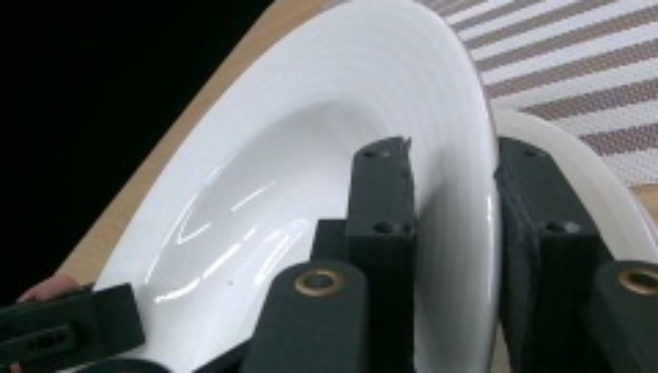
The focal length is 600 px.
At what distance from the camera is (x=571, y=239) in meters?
0.070

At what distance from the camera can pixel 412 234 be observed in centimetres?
7.6

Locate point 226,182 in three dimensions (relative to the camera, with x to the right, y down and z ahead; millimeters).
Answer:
(-37, -2, 222)

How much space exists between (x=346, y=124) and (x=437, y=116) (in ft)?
0.230

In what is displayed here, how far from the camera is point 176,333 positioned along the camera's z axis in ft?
0.734

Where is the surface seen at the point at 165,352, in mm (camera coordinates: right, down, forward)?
(-57, 58, 221)

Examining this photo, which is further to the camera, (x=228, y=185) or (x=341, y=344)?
(x=228, y=185)

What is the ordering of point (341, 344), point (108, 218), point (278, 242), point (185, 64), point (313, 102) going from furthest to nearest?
point (185, 64) > point (108, 218) > point (278, 242) > point (313, 102) > point (341, 344)

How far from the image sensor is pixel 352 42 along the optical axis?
16.9 centimetres

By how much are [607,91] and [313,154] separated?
0.112 metres

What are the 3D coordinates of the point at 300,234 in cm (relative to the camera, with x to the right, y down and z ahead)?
(-0.9, 1.6, 20.2)

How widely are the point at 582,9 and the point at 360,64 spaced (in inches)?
5.84

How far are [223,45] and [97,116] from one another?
1.117ft

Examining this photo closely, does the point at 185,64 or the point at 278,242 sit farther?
the point at 185,64

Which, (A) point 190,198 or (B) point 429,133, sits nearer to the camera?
(B) point 429,133

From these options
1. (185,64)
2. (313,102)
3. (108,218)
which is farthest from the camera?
(185,64)

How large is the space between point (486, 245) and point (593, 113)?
152mm

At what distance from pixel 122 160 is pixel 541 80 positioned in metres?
1.218

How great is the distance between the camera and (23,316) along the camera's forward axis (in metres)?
0.217

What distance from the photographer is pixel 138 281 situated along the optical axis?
0.236m

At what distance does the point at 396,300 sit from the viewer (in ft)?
0.255

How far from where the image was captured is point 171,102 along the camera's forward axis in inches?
55.06

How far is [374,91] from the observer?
0.494 ft
